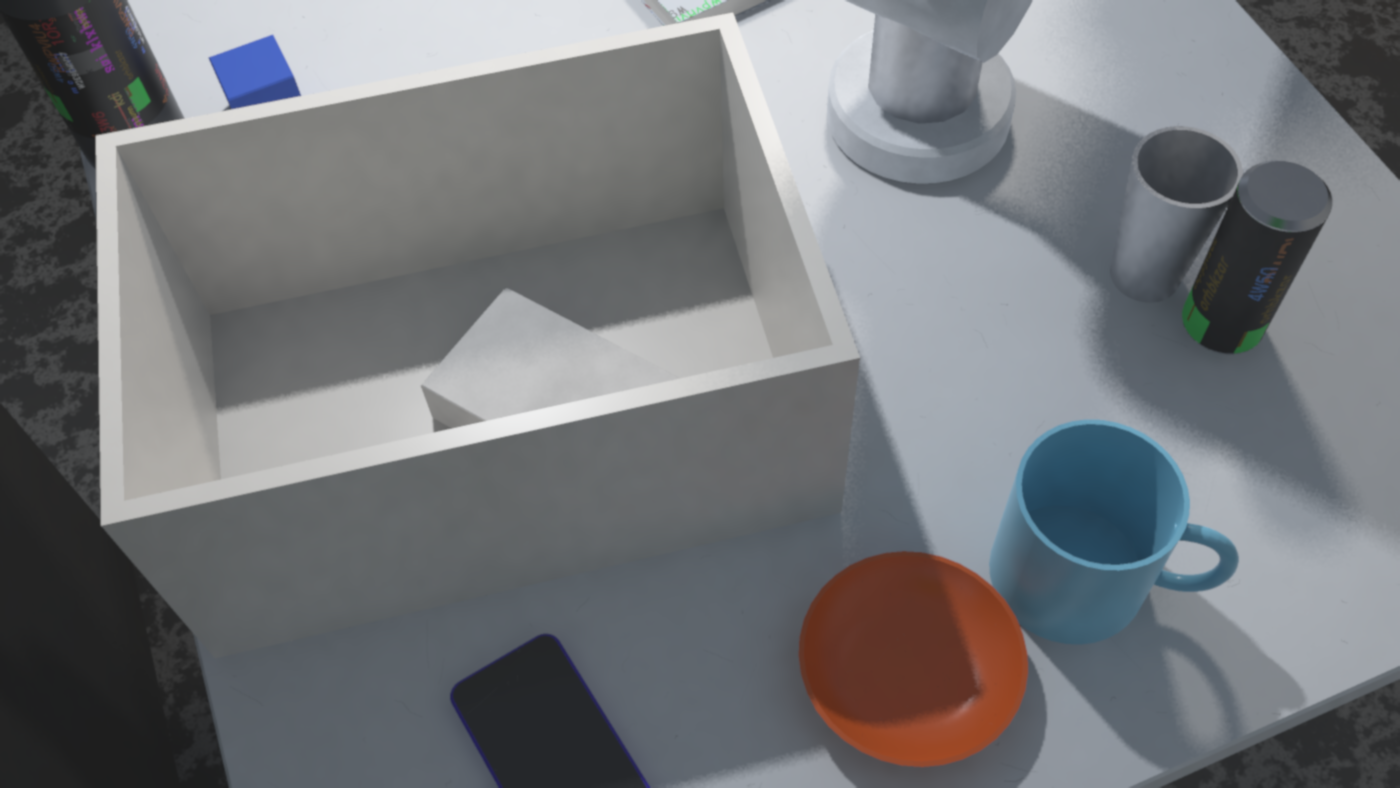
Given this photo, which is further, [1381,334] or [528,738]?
[1381,334]

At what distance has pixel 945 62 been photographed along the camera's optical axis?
0.930 meters

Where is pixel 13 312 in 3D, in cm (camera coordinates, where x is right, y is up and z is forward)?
(-102.7, 12.2, 209.8)

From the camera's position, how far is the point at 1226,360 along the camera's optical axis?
907 millimetres

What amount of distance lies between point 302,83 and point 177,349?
12.02 inches

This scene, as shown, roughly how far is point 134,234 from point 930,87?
0.514m

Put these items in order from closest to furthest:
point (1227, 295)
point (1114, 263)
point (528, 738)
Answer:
1. point (528, 738)
2. point (1227, 295)
3. point (1114, 263)

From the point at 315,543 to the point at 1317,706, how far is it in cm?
55.8

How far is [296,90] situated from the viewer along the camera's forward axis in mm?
1012

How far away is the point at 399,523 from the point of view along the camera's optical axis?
740 mm

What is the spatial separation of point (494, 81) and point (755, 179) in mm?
166

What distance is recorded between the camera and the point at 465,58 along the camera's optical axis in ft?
3.525

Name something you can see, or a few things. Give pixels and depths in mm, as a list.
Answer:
- mug (1100, 520): 844 mm
- bowl (913, 658): 801 mm

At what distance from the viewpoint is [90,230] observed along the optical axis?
2.179 metres

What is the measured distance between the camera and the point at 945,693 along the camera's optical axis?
789 mm

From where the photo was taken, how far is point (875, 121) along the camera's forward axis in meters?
0.980

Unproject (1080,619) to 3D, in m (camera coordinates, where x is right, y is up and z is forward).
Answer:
(0.211, -0.125, 0.777)

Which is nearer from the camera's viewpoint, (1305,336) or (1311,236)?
(1311,236)
